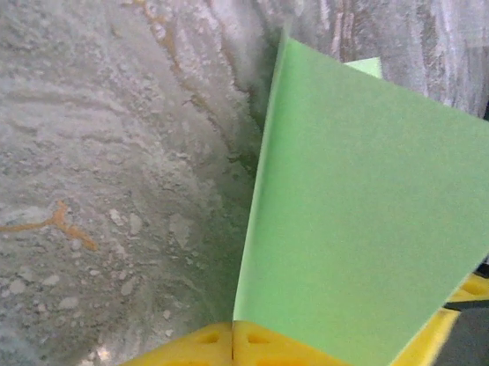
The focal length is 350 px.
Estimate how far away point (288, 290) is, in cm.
11.4
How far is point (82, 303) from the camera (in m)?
0.08
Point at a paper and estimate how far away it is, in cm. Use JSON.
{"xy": [376, 211], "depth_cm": 10.7}
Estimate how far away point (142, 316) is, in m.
0.10
